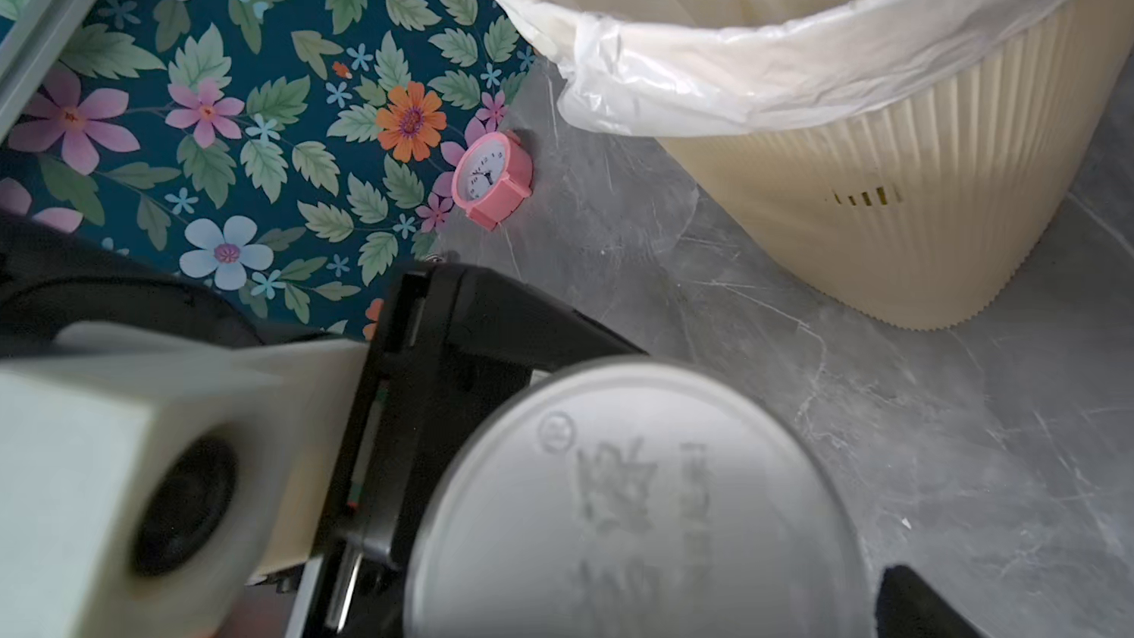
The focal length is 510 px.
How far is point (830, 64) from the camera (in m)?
0.13
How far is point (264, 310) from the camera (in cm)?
67.5
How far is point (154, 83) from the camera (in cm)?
52.7
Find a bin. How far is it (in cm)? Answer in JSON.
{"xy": [916, 239], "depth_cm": 22.7}
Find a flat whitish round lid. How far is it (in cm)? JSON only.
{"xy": [634, 571], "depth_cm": 7.3}
